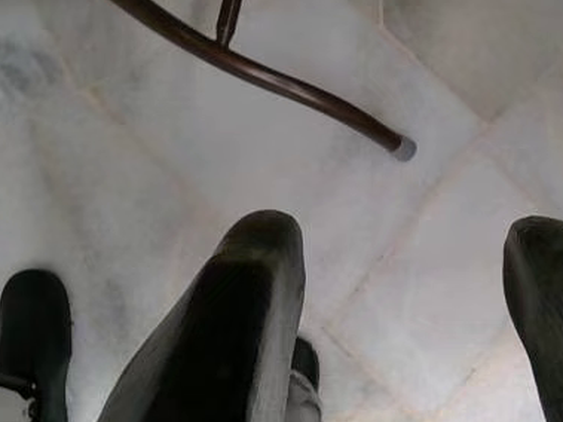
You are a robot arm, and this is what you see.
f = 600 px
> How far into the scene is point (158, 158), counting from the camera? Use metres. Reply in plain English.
The depth of point (158, 158) is 0.694 m.
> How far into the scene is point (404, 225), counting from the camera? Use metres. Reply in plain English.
The depth of point (404, 225) is 0.660 m.
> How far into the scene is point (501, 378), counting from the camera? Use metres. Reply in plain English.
The depth of point (501, 378) is 0.629 m.
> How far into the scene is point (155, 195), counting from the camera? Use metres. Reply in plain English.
The depth of point (155, 195) is 0.689 m.
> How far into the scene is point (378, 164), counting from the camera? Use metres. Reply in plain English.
The depth of point (378, 164) is 0.672 m.
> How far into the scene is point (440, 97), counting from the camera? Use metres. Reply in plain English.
The depth of point (440, 97) is 0.677 m.
